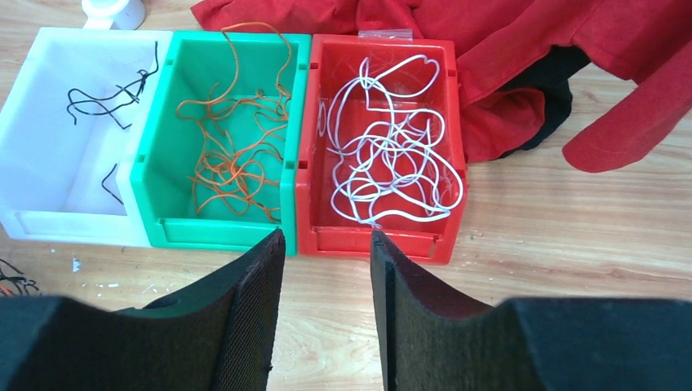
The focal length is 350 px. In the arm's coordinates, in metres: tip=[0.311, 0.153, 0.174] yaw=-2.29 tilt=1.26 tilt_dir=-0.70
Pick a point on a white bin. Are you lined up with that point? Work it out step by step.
White bin: at (61, 155)
Going straight down, the gripper lands at: (342, 289)
Gap right in the image ≈ -0.260 m
Gap up in the image ≈ 0.115 m
Image right, in the arm's axes = (cos(yaw), sin(yaw)) = (cos(-2.29), sin(-2.29)) = (-0.659, -0.752)
Image up, in the arm's axes = (-sin(yaw), cos(yaw)) = (0.752, -0.659)
Move = gap right · image right + gap up · image up = -0.260 · (-0.659, -0.752) + 0.115 · (0.752, -0.659) = (0.258, 0.120) m
Goal = tip + move = (0.311, 0.153) + (0.258, 0.120) = (0.569, 0.273) m
Length of the move = √(0.258² + 0.120²) = 0.285 m
Lined up (within 0.02 m)? 0.285 ≥ 0.02, so no
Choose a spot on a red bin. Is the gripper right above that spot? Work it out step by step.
Red bin: at (332, 235)
Going straight down, the gripper lands at: (342, 289)
Gap right in the image ≈ -0.006 m
Gap up in the image ≈ 0.034 m
Image right, in the arm's axes = (cos(yaw), sin(yaw)) = (cos(-2.29), sin(-2.29)) = (-0.659, -0.752)
Image up, in the arm's axes = (-sin(yaw), cos(yaw)) = (0.752, -0.659)
Move = gap right · image right + gap up · image up = -0.006 · (-0.659, -0.752) + 0.034 · (0.752, -0.659) = (0.030, -0.018) m
Goal = tip + move = (0.311, 0.153) + (0.030, -0.018) = (0.341, 0.135) m
Length of the move = √(0.030² + (-0.018)²) = 0.035 m
Lined up (within 0.02 m)? 0.035 ≥ 0.02, so no
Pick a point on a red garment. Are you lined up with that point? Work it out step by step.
Red garment: at (632, 32)
Going straight down, the gripper lands at: (342, 289)
Gap right in the image ≈ 0.156 m
Gap up in the image ≈ 0.109 m
Image right, in the arm's axes = (cos(yaw), sin(yaw)) = (cos(-2.29), sin(-2.29)) = (-0.659, -0.752)
Image up, in the arm's axes = (-sin(yaw), cos(yaw)) = (0.752, -0.659)
Move = gap right · image right + gap up · image up = 0.156 · (-0.659, -0.752) + 0.109 · (0.752, -0.659) = (-0.021, -0.189) m
Goal = tip + move = (0.311, 0.153) + (-0.021, -0.189) = (0.290, -0.036) m
Length of the move = √((-0.021)² + (-0.189)²) = 0.190 m
Lined up (within 0.02 m)? 0.190 ≥ 0.02, so no
